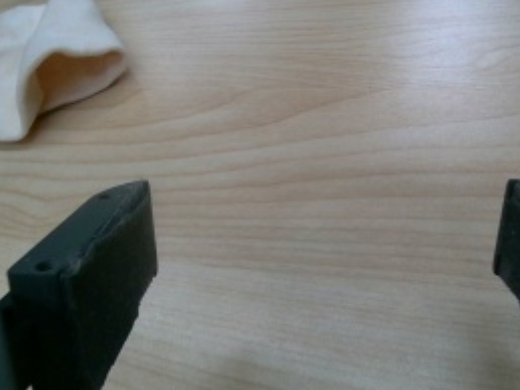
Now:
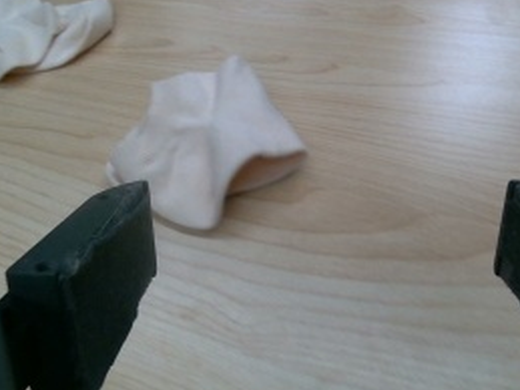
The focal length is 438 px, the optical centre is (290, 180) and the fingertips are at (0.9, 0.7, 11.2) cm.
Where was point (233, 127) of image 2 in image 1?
[44, 37]
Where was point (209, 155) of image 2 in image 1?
[23, 70]
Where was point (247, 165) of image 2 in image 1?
[47, 64]
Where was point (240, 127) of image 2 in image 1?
[51, 36]
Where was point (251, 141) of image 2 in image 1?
[57, 44]
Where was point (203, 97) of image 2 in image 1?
[29, 24]
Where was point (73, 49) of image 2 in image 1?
out of view
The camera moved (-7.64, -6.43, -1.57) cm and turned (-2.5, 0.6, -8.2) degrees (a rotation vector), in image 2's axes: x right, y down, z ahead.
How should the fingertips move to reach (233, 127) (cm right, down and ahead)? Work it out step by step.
In image 1: (44, 37)
Lens distortion: small
With the camera's turn undone = (44, 37) rotated by (2.5, -0.6, 8.2) degrees = (59, -20)
Disparity in x = 59 - 233 = -174 px
Pixels from centre = 59 - 290 = -231 px
Depth = (focal length * move right - pixels from centre * move ahead) / disparity = (438 * (-7.64) - (-231) * (-1.57)) / (-174) = (-3346.32 - 362.67) / (-174) = -3708.99 / (-174) = 21.3 cm
Right of the camera = (x - centre x) * depth / focal length = (233 - 290) * 21.3 / 438 = -2.8 cm
Down from the camera = (y - centre y) * depth / focal length = (127 - 180) * 21.3 / 438 = -2.6 cm
From the fingertips = (right, down, depth) - fingertips = (-2.8, -2.6, 21.3) - (0.9, 0.7, 11.2) = (-3.7, -3.3, 10.1) cm
Would the fingertips close on that exact spot? no
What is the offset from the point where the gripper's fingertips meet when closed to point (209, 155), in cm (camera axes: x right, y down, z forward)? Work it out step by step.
In image 1: (23, 70)
Lens distortion: small
With the camera's turn undone = (23, 70) rotated by (2.5, -0.6, 8.2) degrees = (33, 10)
Disparity in x = 33 - 209 = -176 px
Pixels from centre = 33 - 290 = -257 px
Depth = (focal length * move right - pixels from centre * move ahead) / disparity = (438 * (-7.64) - (-257) * (-1.57)) / (-176) = (-3346.32 - 403.49) / (-176) = -3749.81 / (-176) = 21.3 cm
Right of the camera = (x - centre x) * depth / focal length = (209 - 290) * 21.3 / 438 = -3.9 cm
Down from the camera = (y - centre y) * depth / focal length = (155 - 180) * 21.3 / 438 = -1.2 cm
From the fingertips = (right, down, depth) - fingertips = (-3.9, -1.2, 21.3) - (0.9, 0.7, 11.2) = (-4.8, -1.9, 10.1) cm
Would the fingertips close on that exact spot? no
